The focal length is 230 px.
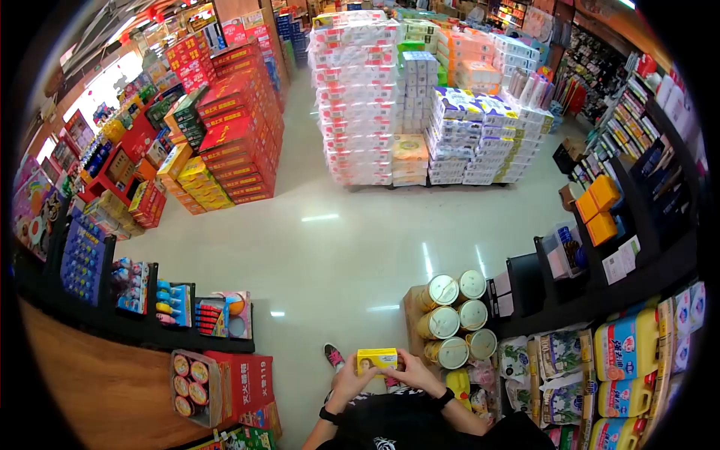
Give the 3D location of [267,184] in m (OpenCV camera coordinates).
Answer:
(-0.806, -0.375, 1.809)

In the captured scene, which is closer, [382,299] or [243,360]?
[243,360]

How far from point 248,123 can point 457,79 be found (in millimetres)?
1523

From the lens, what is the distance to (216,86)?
4.167 feet

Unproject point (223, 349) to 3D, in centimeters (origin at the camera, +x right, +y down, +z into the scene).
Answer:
(-84.1, 72.2, 106.0)

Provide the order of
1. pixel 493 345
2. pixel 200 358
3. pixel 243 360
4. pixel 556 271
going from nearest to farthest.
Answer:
pixel 556 271 → pixel 200 358 → pixel 493 345 → pixel 243 360

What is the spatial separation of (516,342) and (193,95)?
2.61m

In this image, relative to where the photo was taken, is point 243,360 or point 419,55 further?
point 419,55

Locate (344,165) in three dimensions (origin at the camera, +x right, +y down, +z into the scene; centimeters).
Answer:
(-12.9, -43.1, 151.1)

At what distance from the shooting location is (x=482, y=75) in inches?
43.85

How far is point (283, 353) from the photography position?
4.278 feet

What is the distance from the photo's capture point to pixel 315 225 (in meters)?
1.97

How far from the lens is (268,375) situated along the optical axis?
44.81 inches

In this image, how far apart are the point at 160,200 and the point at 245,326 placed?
1865 mm

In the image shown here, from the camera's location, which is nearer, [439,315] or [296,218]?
[439,315]

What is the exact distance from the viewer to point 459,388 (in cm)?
94.4

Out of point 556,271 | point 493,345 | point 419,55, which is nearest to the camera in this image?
point 556,271

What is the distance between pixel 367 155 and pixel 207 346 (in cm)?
152.9

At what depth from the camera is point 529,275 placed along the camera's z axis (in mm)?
678

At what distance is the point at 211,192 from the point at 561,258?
2193 millimetres

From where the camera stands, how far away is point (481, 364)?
1.00m

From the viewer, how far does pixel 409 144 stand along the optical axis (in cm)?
162.0

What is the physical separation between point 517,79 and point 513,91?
3.93 inches
